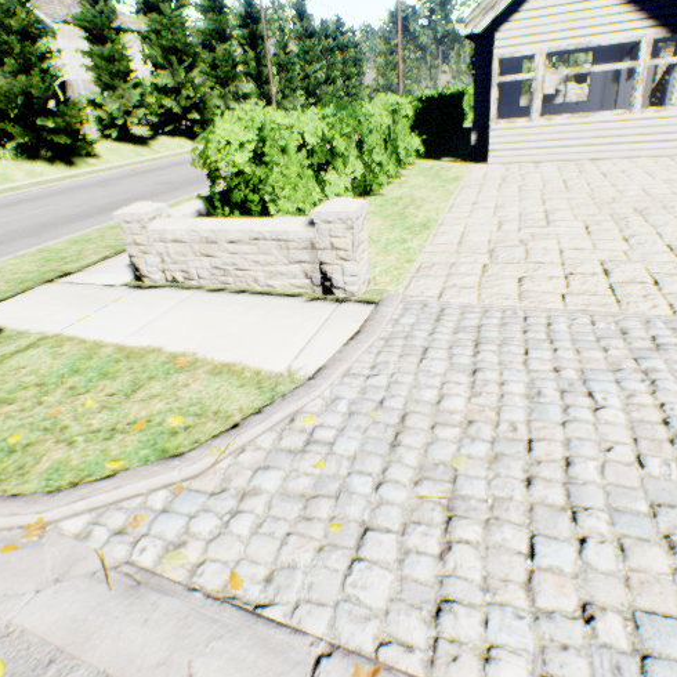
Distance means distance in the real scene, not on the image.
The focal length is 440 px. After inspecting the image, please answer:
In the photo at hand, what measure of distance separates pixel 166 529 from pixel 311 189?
4.79m

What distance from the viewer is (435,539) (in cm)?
211

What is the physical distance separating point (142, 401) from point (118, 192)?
1252cm

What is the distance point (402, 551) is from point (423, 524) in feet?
0.57

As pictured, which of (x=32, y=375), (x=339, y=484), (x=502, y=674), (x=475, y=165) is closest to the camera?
(x=502, y=674)

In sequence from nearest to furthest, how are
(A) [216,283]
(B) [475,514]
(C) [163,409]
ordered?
1. (B) [475,514]
2. (C) [163,409]
3. (A) [216,283]

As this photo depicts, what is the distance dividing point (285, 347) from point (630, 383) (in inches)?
95.8

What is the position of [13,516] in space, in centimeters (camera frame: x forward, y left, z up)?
(233, 169, -91)

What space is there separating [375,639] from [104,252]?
677 cm

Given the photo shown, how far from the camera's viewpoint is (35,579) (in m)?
2.10

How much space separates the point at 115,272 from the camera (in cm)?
582

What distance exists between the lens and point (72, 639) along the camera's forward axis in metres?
1.87

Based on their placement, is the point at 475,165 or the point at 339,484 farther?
the point at 475,165

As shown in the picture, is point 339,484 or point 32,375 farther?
point 32,375

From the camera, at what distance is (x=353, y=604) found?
6.24 feet

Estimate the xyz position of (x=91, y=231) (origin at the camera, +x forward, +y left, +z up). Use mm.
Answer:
(8186, 4730, 2075)

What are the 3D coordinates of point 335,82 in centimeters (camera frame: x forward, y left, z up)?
(4993, 44, 3046)

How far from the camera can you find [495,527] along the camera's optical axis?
2.14 metres

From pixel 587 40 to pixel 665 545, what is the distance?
37.6 ft

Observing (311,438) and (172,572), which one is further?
(311,438)

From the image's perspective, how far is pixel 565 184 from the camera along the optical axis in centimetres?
855

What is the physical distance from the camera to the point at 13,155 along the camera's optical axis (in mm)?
19468

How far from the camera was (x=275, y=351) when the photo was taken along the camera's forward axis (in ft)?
11.8
